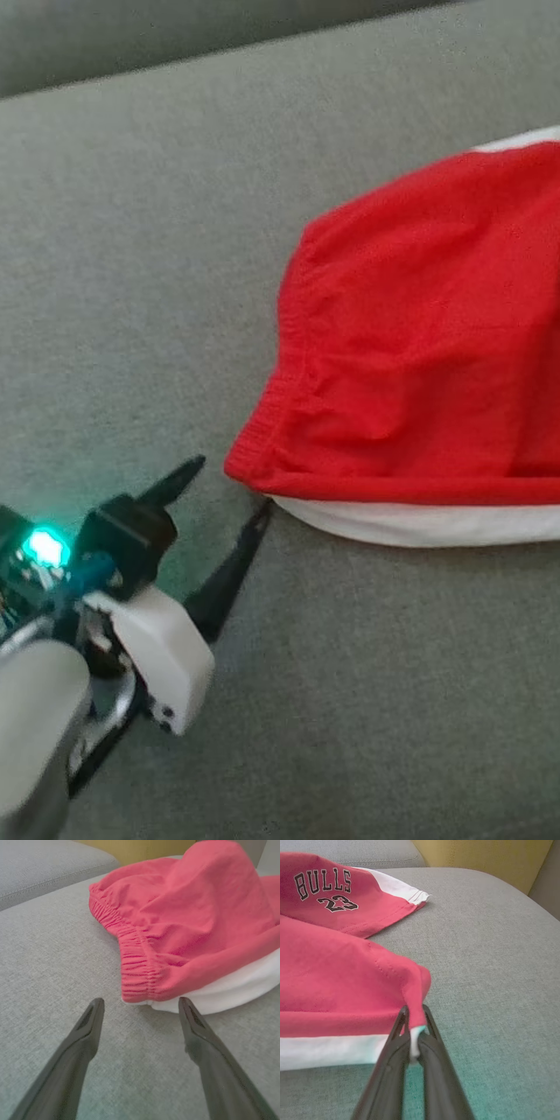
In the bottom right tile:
- Which of the two, the red shorts at column 280, row 968 or the spot at column 403, row 951, is further from the camera? Answer in a sentence.
- The spot at column 403, row 951 lies farther out.
- Which of the two, the spot at column 420, row 927 or the spot at column 553, row 1027, is further from the camera? Answer in a sentence.
- The spot at column 420, row 927 lies farther out.
- Which of the two, the spot at column 346, row 973 or the spot at column 486, row 997, is further from the camera? Answer in a sentence.
- The spot at column 486, row 997 lies farther out.
- Which of the two, the spot at column 549, row 1071 or the spot at column 470, row 964, is further from the camera? Answer in a sentence.
- The spot at column 470, row 964 lies farther out.
- Tell me how far it is between the spot at column 470, row 964 and the red shorts at column 280, row 968. Roughly is fine. Tell me briefly.
- About 0.17 m.
